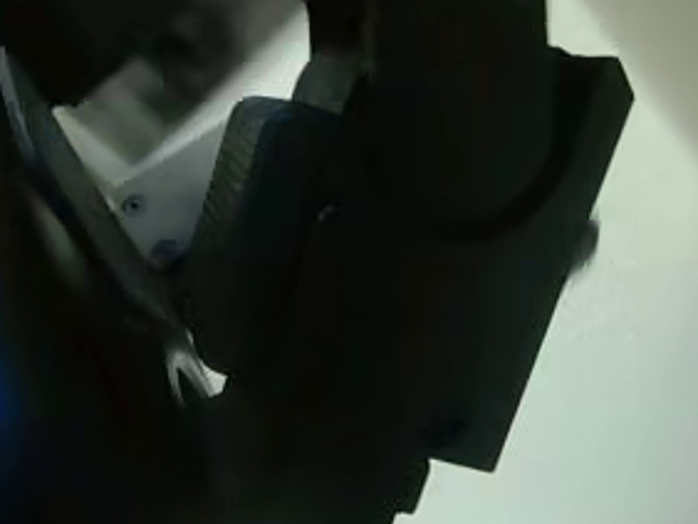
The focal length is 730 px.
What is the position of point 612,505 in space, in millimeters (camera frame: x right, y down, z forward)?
(60, 56, 190)

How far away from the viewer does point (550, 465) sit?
0.21 metres

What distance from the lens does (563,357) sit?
0.738ft

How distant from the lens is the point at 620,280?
0.23m

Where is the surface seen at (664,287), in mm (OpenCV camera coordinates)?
(84, 6, 219)

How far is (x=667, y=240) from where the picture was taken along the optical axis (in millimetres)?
228

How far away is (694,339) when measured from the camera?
20.5cm

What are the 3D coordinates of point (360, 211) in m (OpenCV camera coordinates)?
(0.001, -0.005, 0.075)

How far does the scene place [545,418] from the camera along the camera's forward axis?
8.48 inches

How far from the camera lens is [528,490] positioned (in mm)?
205

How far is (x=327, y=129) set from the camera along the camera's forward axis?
73 millimetres

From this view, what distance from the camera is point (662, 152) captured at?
25.1cm
